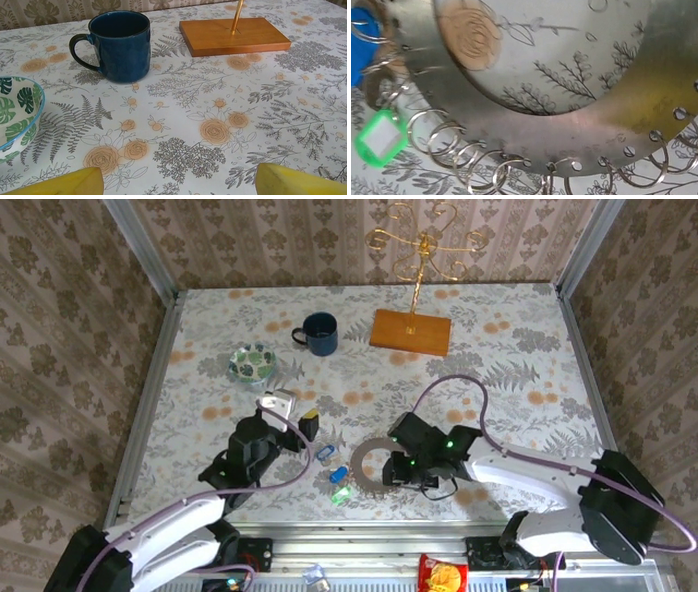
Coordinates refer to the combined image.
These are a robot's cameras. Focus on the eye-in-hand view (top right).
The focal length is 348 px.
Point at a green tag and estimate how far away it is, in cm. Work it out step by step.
Pixel: (378, 141)
Opposite edges: (365, 124), (399, 153)
Apparent size = √((399 − 365)² + (153 − 124)²) = 45 px
Real size ≈ 2.3 cm
Distance from the camera = focal length × real size / apparent size = 348 × 2.3 / 45 = 17.8 cm
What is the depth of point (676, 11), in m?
0.11
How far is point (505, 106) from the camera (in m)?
0.15
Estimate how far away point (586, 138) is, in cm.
13.4
